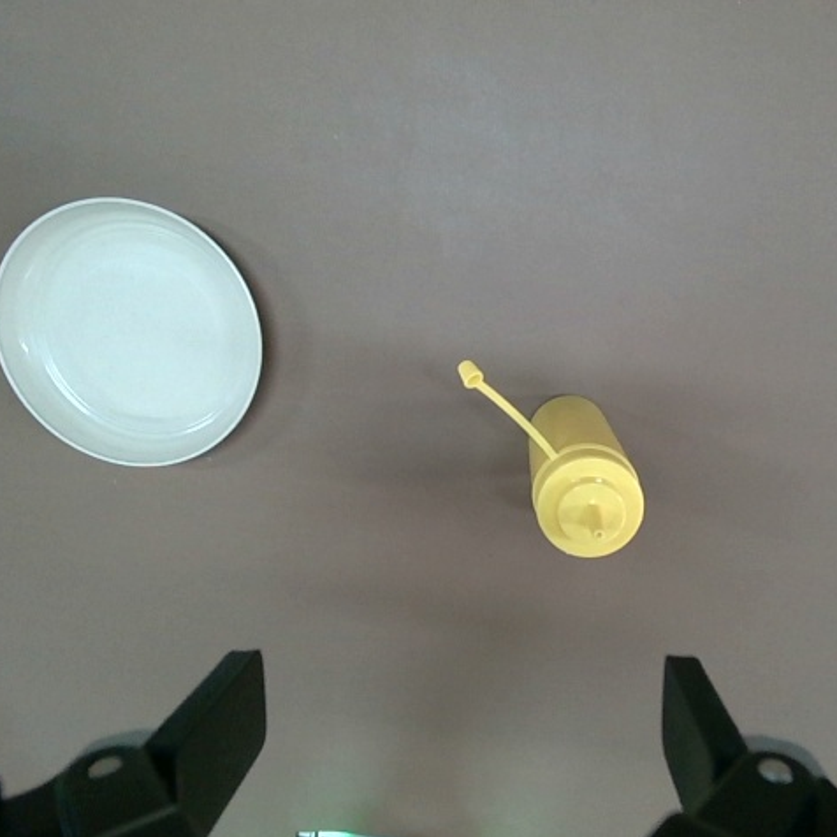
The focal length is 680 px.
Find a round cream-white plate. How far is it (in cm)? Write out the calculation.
Location: (125, 324)
Endpoints: (126, 199), (126, 463)
Size in the image = 463 - 199 = 264 px
True size ~ 19.8 cm
Distance from the camera = focal length * true size / size in the image = 680 * 19.8 / 264 = 51.0 cm
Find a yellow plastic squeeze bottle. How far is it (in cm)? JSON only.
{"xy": [586, 482], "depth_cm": 37.7}
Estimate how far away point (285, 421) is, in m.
0.541
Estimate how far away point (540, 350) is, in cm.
52.8
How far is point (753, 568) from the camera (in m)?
0.576
